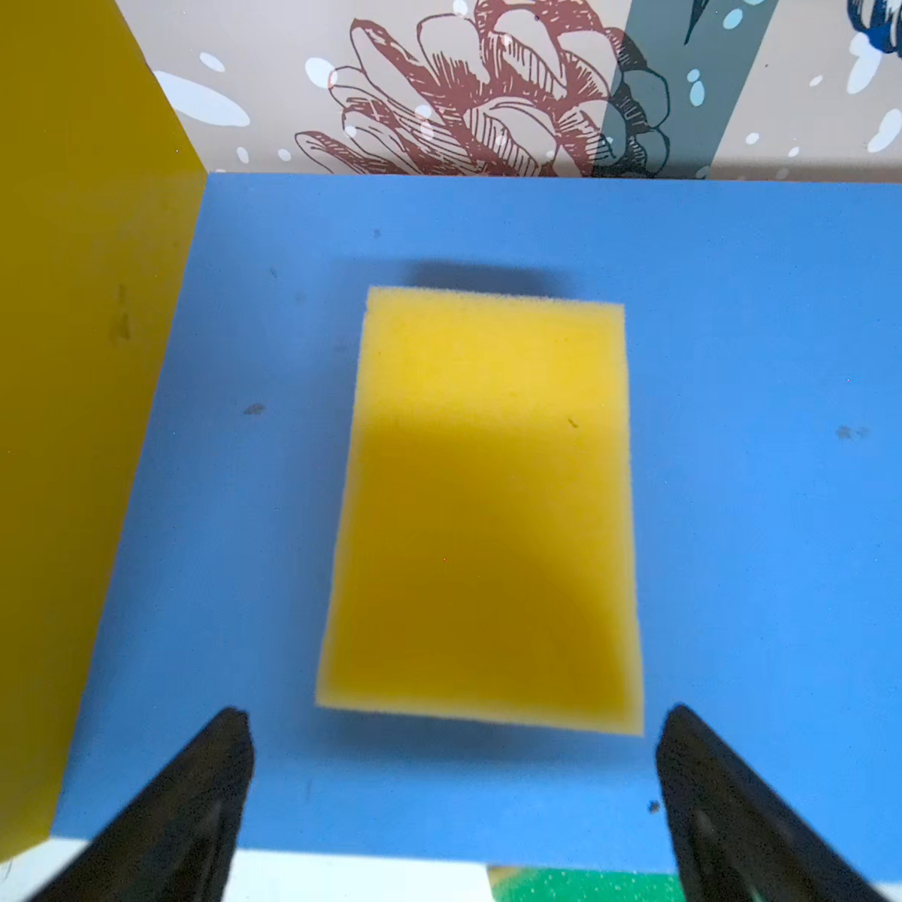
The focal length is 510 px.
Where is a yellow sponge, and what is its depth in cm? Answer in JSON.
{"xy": [480, 612], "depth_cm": 11.7}
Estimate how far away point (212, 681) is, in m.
0.137
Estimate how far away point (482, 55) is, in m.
0.318
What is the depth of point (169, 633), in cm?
14.1
